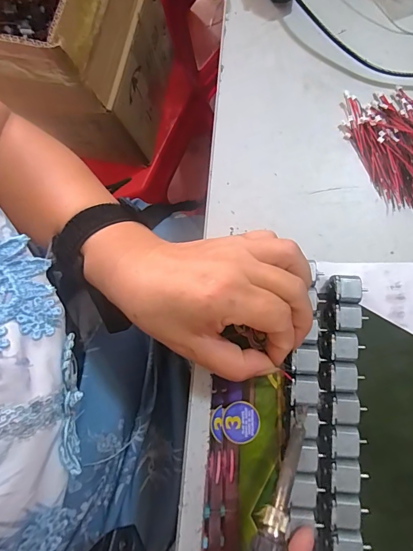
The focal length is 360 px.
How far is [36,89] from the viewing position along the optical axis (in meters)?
0.402

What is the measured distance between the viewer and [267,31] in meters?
0.289

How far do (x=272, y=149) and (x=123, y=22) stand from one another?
288 mm

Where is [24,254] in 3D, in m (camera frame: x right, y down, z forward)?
(-0.101, -0.015, 0.219)

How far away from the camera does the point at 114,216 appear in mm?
261

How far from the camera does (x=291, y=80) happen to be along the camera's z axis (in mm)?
281

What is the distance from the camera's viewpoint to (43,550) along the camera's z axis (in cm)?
21.4

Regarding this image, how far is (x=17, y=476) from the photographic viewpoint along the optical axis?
201 mm

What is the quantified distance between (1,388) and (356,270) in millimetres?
228

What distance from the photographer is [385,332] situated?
0.257m

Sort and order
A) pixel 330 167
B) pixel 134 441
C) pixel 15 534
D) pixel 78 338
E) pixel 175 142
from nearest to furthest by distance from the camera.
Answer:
pixel 15 534
pixel 330 167
pixel 78 338
pixel 134 441
pixel 175 142

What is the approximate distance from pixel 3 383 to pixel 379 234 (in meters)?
0.255

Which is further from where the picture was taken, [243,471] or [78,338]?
[78,338]

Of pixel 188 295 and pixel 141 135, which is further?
pixel 141 135

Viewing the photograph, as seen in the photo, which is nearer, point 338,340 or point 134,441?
point 338,340

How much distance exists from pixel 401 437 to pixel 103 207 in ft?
0.863

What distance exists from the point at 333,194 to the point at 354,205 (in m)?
0.019

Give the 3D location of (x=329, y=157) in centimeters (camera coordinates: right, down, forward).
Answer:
(10.3, -9.9, 27.8)

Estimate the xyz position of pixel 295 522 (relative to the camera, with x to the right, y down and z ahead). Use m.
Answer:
(0.058, 0.149, 0.247)

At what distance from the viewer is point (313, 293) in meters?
0.255

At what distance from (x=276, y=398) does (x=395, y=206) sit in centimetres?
17.1

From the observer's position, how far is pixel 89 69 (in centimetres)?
37.6

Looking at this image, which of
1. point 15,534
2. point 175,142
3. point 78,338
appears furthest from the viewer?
point 175,142
